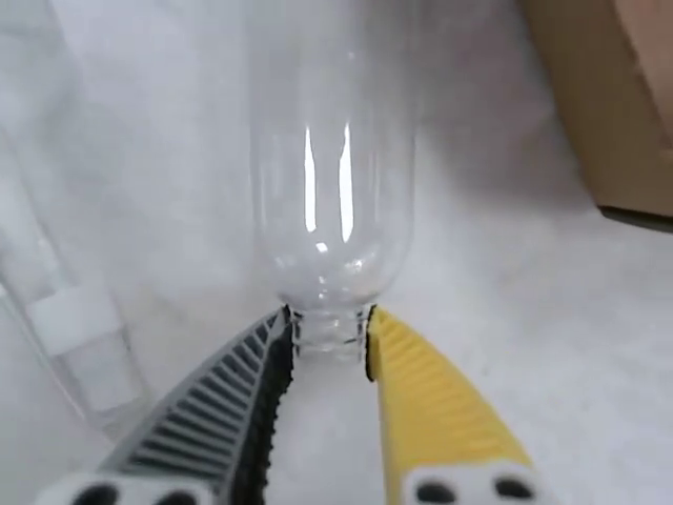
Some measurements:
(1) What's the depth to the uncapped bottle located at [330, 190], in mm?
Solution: 144 millimetres.
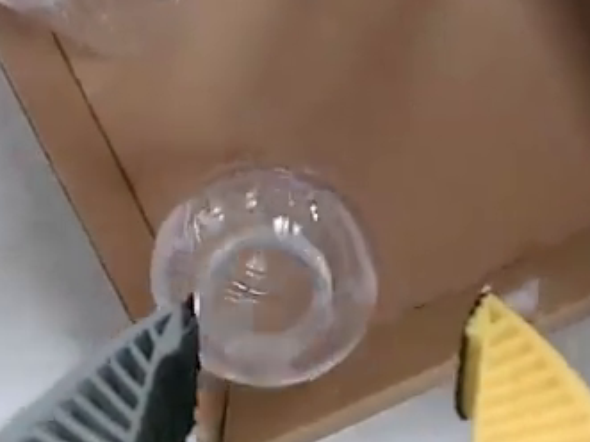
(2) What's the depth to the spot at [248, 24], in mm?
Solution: 227 millimetres.
